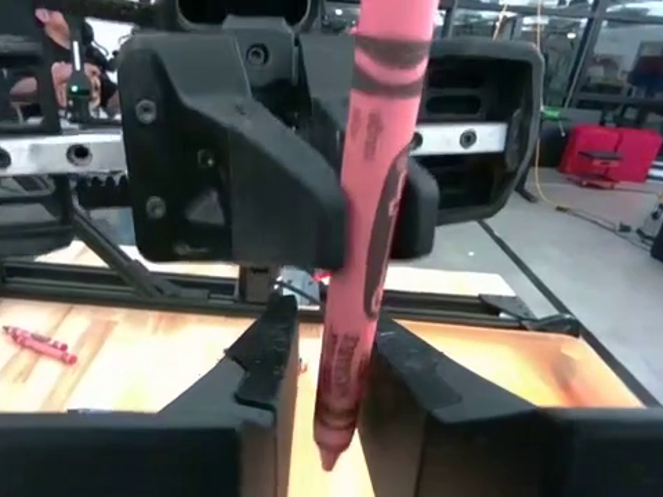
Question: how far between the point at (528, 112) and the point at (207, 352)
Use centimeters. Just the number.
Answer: 44.9

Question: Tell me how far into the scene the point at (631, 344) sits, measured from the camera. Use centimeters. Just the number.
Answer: 222.4

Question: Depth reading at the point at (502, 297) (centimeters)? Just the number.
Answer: 68.2

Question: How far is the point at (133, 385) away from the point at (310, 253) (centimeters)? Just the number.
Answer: 45.1

